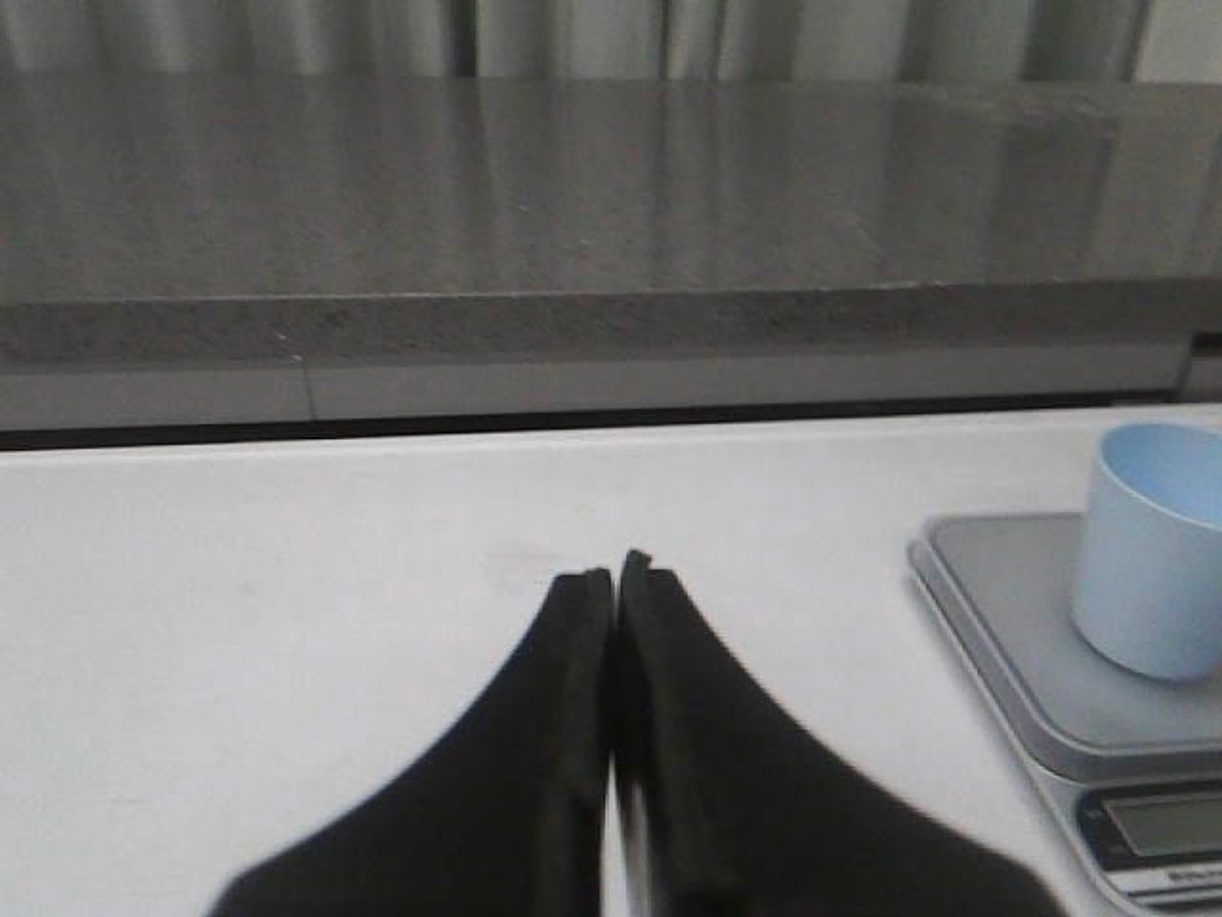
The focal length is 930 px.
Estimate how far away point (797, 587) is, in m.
0.479
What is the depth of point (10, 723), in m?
0.389
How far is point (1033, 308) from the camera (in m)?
0.601
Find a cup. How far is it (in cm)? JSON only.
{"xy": [1148, 587], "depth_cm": 35.9}
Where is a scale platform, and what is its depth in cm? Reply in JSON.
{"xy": [1117, 746], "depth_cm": 35.3}
